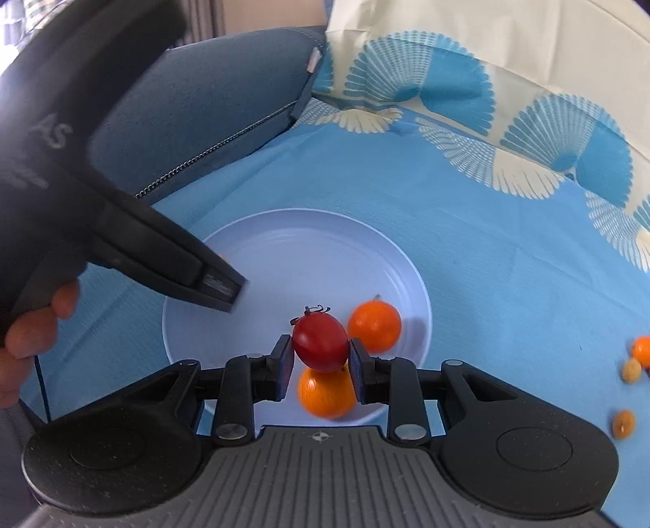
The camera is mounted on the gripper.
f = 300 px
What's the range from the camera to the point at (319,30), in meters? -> 0.494 m
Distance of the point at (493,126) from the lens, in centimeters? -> 40.2 cm
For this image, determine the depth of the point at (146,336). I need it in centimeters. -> 21.3 cm
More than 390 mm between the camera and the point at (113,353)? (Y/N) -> N
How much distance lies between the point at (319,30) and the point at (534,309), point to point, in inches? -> 25.3 in
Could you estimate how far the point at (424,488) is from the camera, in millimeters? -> 41 mm
